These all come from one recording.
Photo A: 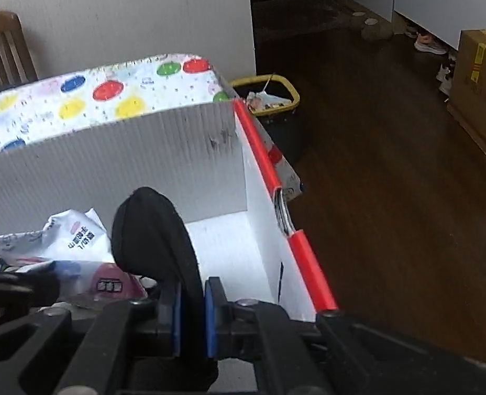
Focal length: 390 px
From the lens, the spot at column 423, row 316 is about 0.99m away.
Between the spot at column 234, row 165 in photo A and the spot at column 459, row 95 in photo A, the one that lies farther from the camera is the spot at column 459, row 95 in photo A.
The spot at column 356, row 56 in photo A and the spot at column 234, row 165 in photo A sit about 2.06m from each other.
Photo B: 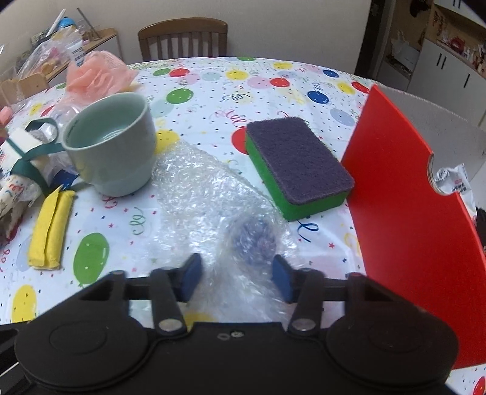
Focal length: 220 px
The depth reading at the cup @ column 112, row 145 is 0.14m.
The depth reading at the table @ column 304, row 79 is 0.37m.
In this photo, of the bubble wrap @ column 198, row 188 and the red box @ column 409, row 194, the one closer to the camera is the red box.
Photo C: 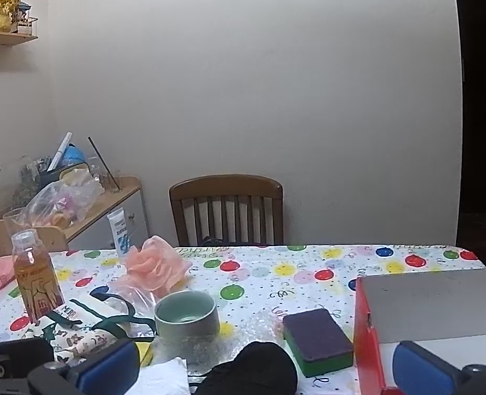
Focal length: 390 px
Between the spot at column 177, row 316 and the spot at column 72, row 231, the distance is 0.64m.
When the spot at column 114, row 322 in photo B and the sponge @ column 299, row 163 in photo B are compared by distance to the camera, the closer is the spot at column 114, row 322 in photo B.
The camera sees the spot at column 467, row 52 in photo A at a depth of 1.37m.
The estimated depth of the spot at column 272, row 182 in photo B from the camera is 0.19m.
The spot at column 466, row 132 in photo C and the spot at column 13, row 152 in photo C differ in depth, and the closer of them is the spot at column 13, row 152 in photo C.
